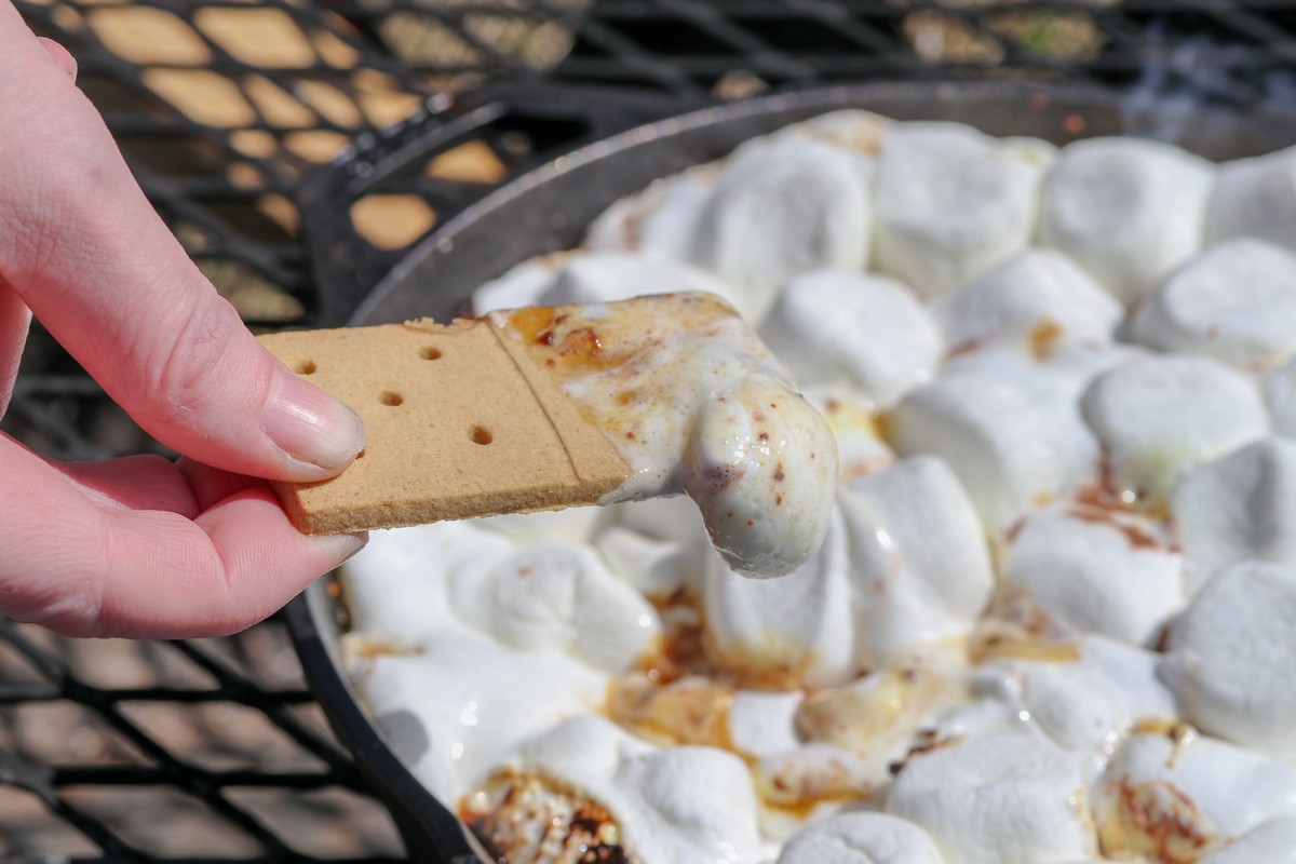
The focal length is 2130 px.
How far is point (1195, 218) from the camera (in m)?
0.432
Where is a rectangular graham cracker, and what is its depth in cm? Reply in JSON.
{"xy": [443, 429], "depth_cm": 29.6}
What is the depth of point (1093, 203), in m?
0.430
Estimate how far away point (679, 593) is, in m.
0.378
